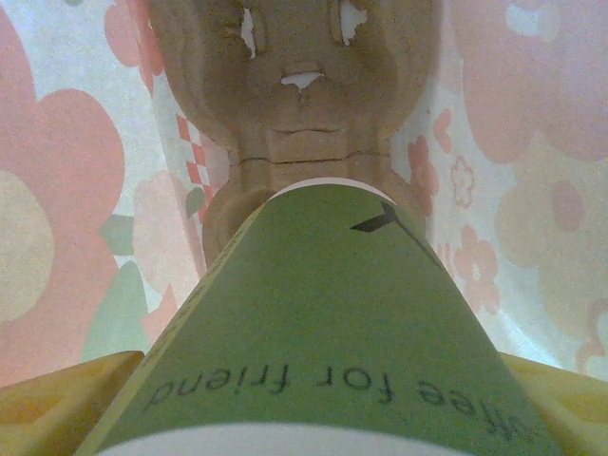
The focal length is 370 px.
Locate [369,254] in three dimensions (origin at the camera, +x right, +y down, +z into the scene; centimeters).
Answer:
(1.4, 0.5, 7.6)

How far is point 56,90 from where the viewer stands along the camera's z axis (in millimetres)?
196

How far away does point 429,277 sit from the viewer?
75 mm

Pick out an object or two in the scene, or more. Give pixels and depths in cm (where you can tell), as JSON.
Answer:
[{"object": "takeout coffee", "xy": [323, 333], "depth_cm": 5.7}, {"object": "brown cup carrier", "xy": [294, 85]}]

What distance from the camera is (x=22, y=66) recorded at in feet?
0.630

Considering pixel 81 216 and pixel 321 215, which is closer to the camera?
pixel 321 215

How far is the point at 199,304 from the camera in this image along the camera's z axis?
0.239 feet

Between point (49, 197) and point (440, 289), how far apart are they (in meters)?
0.227

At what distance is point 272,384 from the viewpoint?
0.164ft

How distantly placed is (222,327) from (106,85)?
0.601 feet

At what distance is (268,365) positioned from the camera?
5.3cm

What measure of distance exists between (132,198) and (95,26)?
8.8cm

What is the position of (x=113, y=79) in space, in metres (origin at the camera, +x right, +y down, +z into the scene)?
(-0.097, -0.078, 0.193)

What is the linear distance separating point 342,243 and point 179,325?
0.036 meters

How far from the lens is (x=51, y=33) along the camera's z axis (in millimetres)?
186

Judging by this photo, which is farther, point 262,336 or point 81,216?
point 81,216

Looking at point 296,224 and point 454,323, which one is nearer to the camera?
point 454,323

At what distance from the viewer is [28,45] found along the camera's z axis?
0.188 meters
